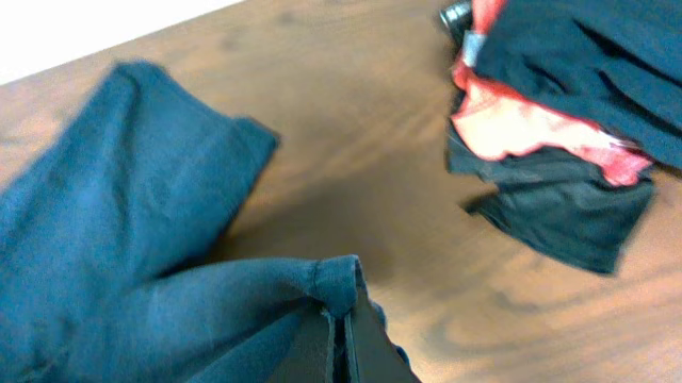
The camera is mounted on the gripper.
- distant one of pixel (652, 137), pixel (88, 233): pixel (88, 233)
- pixel (363, 183) z-depth: 395 millimetres
- depth of pixel (330, 179): 400 millimetres
- sensor-to-pixel (617, 197) distance: 355 millimetres
- distance to pixel (37, 237) minus distance to pixel (513, 325): 51 millimetres
- direct distance pixel (330, 179)–pixel (652, 137): 305 millimetres
